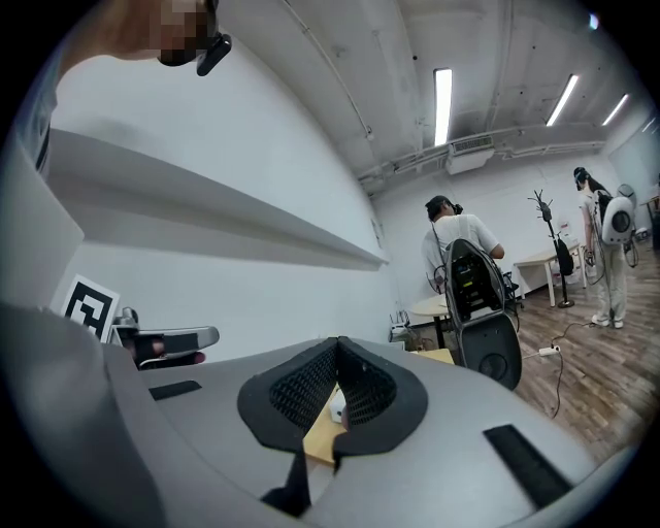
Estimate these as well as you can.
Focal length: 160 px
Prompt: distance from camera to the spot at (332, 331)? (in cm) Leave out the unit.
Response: 88.8

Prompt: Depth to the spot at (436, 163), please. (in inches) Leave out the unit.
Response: 97.8

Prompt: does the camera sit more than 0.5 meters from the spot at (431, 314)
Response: Yes.

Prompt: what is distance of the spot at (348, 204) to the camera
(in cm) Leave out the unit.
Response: 142.0

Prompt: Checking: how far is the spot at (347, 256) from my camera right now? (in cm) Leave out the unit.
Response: 142.8

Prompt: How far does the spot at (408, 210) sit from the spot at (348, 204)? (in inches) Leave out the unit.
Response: 82.5

